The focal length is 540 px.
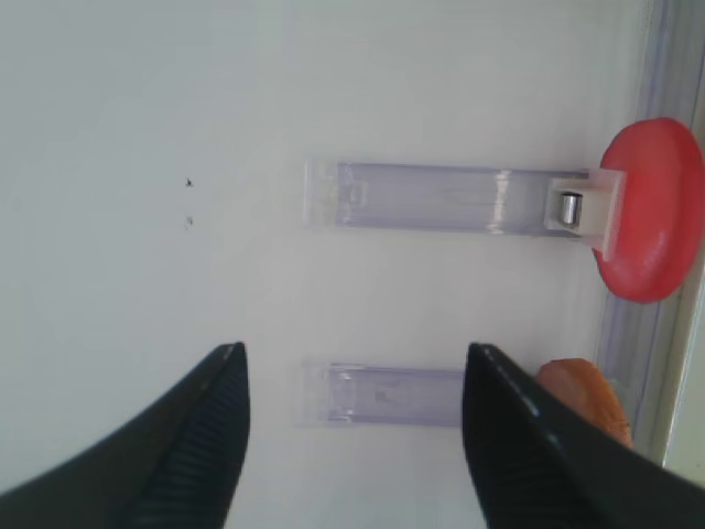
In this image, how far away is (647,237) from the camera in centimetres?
21.8

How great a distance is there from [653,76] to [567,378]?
0.154m

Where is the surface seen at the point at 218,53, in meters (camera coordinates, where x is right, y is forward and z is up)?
(-0.067, 0.270, 0.093)

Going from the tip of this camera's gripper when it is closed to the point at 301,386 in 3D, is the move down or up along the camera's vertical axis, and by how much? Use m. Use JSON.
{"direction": "down", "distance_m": 0.055}

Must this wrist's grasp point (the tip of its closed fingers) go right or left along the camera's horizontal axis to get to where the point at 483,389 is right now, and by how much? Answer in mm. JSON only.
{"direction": "right", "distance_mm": 24}

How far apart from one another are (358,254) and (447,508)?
163mm

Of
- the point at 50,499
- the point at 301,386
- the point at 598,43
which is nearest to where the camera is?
the point at 50,499

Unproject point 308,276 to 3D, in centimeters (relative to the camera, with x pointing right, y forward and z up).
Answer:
(-2.4, 29.3, -1.9)

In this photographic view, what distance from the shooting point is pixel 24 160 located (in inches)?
11.08

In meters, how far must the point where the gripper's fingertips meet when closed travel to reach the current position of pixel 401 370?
0.190

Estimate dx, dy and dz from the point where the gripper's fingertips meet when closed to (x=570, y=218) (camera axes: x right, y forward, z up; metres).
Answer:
(0.100, 0.131, 0.038)

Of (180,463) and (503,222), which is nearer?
(180,463)

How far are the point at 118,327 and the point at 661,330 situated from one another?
296mm

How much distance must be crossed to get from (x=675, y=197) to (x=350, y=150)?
14.7cm

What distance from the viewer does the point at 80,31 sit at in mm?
268

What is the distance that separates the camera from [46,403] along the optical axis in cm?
31.0

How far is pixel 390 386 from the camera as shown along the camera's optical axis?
12.04 inches

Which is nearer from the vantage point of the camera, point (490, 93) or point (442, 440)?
point (490, 93)

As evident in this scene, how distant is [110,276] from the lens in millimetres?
294

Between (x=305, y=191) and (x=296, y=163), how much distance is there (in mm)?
15

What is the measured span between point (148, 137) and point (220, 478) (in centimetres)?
22.0

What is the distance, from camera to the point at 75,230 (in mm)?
289

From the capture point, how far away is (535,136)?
0.907 feet

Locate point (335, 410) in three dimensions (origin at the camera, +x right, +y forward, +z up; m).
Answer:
(-0.011, 0.310, -0.097)

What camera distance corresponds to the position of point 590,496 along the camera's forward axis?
6.4cm

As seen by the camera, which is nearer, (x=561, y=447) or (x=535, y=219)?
(x=561, y=447)

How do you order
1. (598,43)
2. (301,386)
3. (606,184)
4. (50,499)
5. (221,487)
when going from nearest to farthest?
1. (50,499)
2. (221,487)
3. (606,184)
4. (598,43)
5. (301,386)
